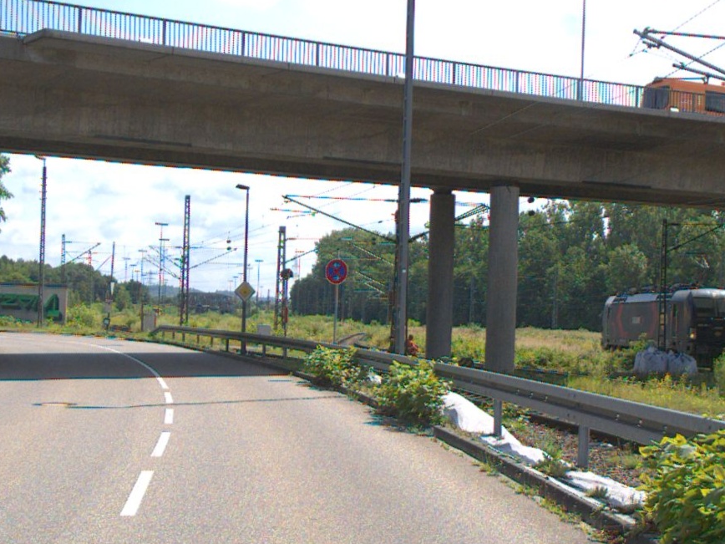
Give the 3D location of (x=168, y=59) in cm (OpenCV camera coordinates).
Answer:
(-499, -520, 3485)

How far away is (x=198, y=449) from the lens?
50.1ft

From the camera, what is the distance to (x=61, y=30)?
3217 cm

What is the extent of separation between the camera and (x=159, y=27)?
35.5 meters

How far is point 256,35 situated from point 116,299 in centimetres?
4486

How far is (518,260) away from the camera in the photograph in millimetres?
46218

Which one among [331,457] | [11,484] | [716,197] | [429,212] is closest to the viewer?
[11,484]

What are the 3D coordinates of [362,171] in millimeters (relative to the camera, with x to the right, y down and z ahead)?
(-29, -3537, 50267)

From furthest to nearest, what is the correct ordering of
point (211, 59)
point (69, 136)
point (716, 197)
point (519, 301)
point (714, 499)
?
point (716, 197) > point (519, 301) > point (69, 136) > point (211, 59) > point (714, 499)

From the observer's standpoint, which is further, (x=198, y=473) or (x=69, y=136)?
(x=69, y=136)

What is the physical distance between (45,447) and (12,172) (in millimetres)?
41904

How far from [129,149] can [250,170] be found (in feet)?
17.4

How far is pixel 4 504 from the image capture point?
35.8ft

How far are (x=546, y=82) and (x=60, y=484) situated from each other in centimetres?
3242

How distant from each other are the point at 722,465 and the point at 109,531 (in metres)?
4.32

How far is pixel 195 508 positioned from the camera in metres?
10.7

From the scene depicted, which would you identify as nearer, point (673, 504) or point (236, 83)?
point (673, 504)

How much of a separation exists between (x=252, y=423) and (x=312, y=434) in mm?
2146

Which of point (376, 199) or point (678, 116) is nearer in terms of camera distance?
point (678, 116)

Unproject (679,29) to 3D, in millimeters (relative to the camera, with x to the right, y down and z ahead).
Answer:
(5402, -3935, 23201)

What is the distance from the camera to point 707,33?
76.6 ft

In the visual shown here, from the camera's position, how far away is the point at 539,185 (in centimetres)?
5414

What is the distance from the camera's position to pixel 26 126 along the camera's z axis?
3650 cm
